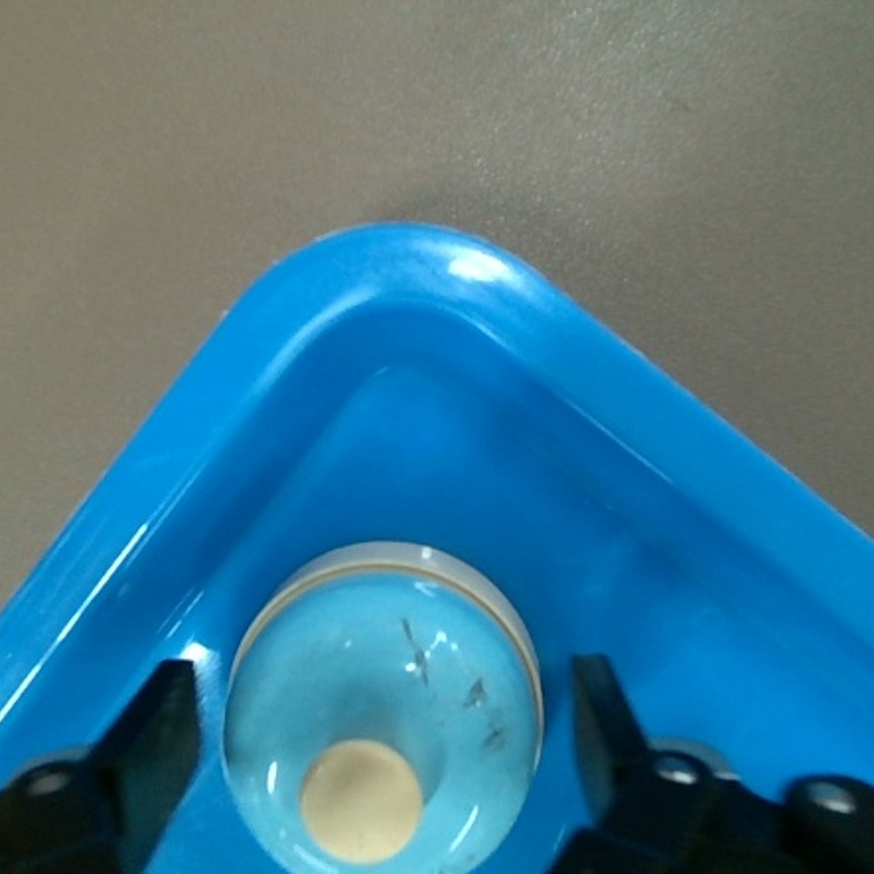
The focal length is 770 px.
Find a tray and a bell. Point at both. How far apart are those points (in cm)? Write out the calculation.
Tray: at (450, 312), depth ≈ 13.1 cm
Bell: at (385, 703), depth ≈ 12.9 cm
Difference in the image plane ≈ 6.7 cm
Depth difference = 13.1 − 12.9 = 0.2 cm
Distance = √(difference in the image plane² + depth difference²) = √(6.7² + 0.2²) = 6.7 cm
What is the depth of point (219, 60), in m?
0.161
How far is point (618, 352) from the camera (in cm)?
13.1
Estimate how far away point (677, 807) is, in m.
0.101
